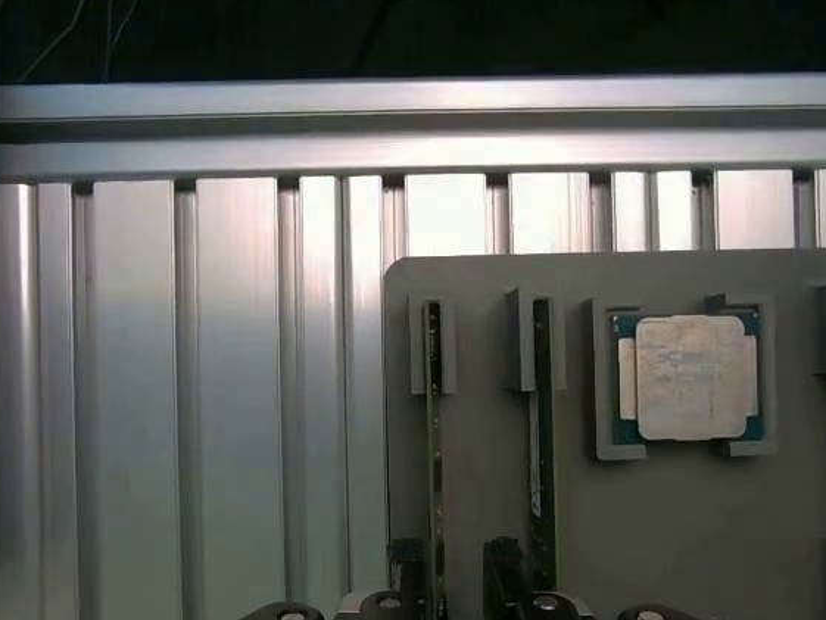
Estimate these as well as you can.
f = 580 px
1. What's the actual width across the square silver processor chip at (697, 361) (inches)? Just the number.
1.7
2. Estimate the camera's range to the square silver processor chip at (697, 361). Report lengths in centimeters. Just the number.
20.0
